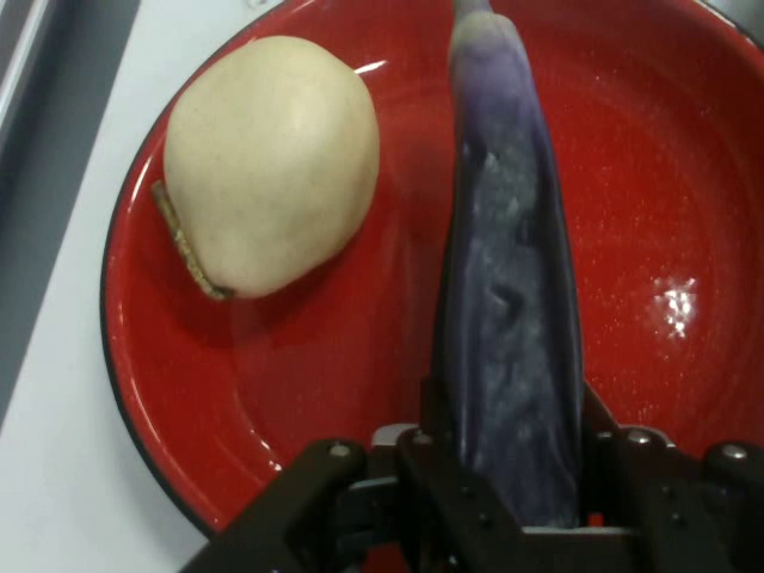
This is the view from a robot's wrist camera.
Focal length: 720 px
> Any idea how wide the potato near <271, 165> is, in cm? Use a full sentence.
Side to side, the width of the potato near <271, 165> is about 8.1 cm.
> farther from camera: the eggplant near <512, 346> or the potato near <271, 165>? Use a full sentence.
Between the eggplant near <512, 346> and the potato near <271, 165>, the greater distance from the camera belongs to the potato.
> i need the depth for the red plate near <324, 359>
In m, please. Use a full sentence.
The distance from the camera to the red plate near <324, 359> is 0.262 m.
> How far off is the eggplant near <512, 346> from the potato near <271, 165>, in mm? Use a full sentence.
The potato near <271, 165> and the eggplant near <512, 346> are 105 mm apart.
